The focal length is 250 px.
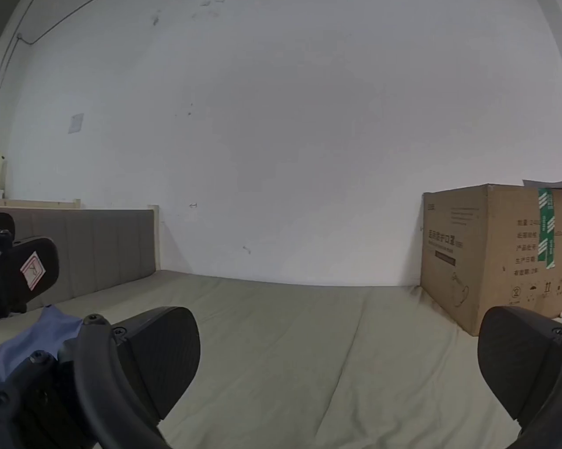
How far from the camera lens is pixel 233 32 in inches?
51.21

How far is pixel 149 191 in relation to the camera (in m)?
1.464

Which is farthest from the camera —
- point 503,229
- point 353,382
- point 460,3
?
point 460,3

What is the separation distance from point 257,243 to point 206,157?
0.564 meters

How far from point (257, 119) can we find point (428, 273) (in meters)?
1.202

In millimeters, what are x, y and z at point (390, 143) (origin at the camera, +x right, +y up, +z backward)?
(561, 421, -1164)

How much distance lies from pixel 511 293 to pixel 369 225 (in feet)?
2.503

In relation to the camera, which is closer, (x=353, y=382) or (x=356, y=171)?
(x=353, y=382)

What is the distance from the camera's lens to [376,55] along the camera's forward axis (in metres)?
1.137

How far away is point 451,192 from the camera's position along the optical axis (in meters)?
0.811

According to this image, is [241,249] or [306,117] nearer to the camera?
[306,117]

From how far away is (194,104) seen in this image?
1372mm

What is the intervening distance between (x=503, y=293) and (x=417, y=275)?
631 millimetres

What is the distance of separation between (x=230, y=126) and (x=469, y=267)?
133.0 centimetres

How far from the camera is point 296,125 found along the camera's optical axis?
49.53 inches

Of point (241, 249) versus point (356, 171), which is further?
point (241, 249)

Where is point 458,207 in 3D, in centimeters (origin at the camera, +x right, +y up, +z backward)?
(64.0, 4.8, -74.7)

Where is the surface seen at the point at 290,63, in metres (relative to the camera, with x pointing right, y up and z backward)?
(0.019, 0.916, -1.241)

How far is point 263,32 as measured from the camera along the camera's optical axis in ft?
4.141

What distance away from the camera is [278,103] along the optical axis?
4.166 ft

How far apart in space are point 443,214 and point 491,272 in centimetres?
39.7

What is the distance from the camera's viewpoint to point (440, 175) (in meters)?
1.118

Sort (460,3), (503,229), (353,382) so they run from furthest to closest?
(460,3) → (503,229) → (353,382)
